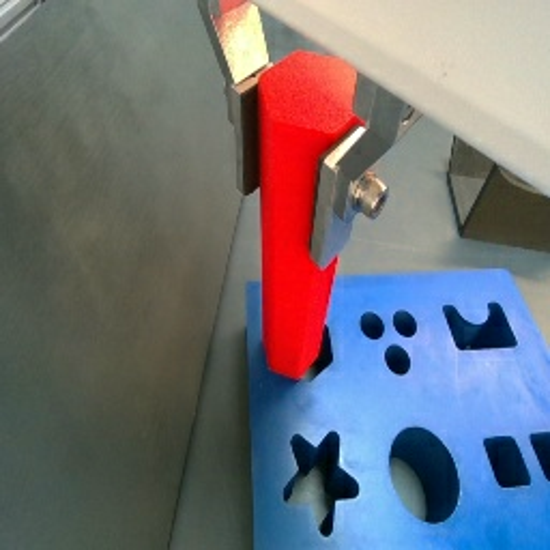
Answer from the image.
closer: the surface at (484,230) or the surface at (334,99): surface at (334,99)
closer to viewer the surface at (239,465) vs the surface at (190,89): surface at (239,465)
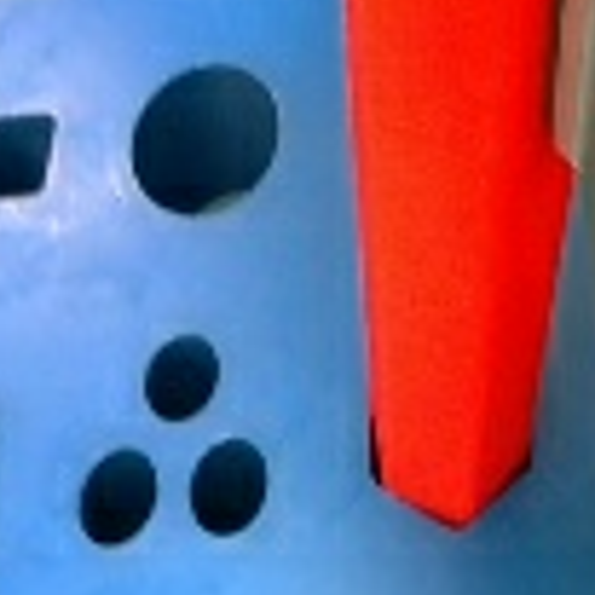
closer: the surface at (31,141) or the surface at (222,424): surface at (222,424)
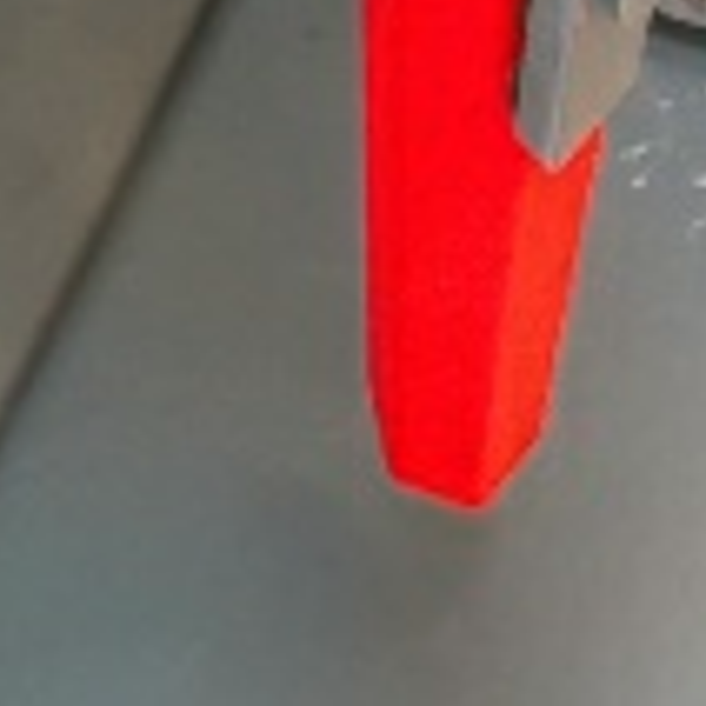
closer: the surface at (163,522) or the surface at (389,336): surface at (389,336)
